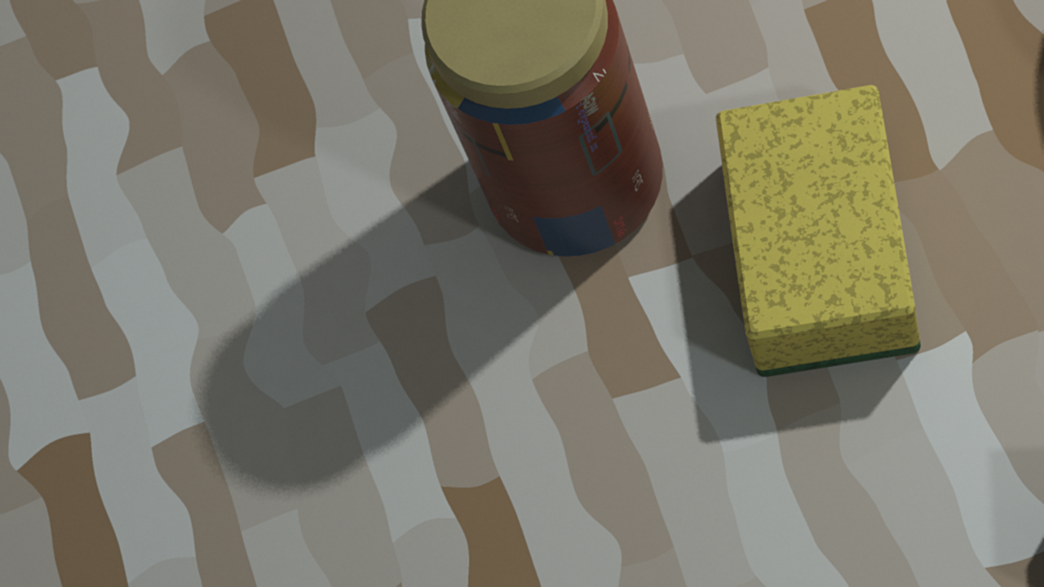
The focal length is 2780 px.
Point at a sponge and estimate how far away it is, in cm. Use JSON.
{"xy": [816, 231], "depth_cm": 101.6}
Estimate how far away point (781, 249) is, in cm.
101.6
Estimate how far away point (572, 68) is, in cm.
95.4
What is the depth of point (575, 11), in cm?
95.9
